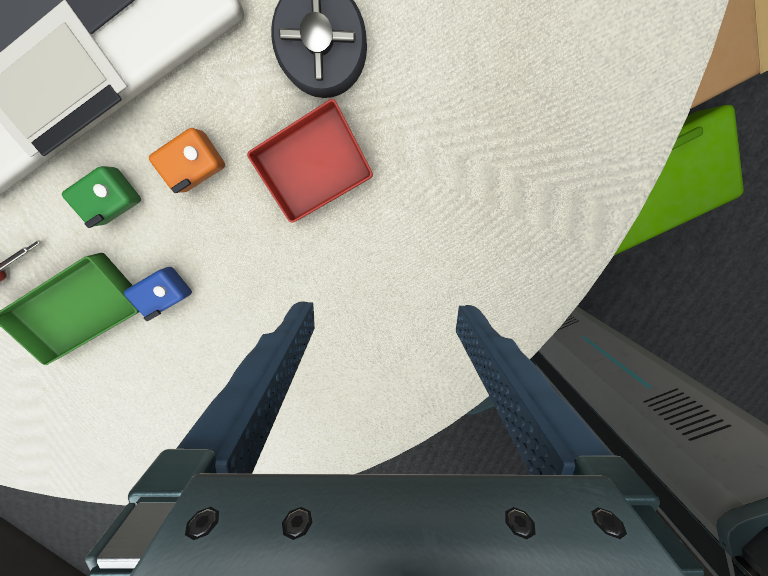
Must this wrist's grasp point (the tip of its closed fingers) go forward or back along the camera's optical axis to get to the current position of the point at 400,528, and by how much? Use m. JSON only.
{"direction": "back", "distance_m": 0.120}

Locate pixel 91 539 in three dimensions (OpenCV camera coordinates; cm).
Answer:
(-173.0, 148.7, 173.6)

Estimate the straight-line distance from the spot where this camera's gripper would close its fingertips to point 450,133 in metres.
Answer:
0.325

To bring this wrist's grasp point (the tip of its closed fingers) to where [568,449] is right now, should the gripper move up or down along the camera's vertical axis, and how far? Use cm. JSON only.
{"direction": "down", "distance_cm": 2.5}

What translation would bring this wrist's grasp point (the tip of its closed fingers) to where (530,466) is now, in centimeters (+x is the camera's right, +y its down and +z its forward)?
(4.2, 3.6, -8.1)

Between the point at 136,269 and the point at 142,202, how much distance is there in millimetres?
104

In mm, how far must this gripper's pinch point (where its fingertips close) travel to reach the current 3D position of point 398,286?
294

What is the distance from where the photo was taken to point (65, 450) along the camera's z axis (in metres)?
0.563

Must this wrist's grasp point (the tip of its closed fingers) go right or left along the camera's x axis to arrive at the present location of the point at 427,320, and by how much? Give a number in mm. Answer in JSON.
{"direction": "right", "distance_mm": 70}

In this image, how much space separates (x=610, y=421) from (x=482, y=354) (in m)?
0.682

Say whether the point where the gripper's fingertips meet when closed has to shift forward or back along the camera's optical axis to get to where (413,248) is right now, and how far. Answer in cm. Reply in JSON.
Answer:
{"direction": "forward", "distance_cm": 27.2}

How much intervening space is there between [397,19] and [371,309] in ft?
1.232

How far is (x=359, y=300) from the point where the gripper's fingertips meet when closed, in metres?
0.302

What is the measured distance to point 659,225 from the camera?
1028 millimetres

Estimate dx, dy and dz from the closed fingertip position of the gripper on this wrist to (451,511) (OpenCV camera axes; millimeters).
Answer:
(10, 22, -117)

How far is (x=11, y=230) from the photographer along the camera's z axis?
0.423 meters

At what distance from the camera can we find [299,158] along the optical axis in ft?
1.291

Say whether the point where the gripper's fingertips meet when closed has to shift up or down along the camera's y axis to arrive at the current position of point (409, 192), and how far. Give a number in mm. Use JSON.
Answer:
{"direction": "up", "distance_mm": 151}

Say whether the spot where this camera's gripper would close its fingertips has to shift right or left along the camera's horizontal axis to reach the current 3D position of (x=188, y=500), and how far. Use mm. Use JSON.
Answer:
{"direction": "left", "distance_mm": 35}

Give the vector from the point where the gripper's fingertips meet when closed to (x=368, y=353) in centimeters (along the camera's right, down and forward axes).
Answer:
(-2.8, 9.5, 33.2)
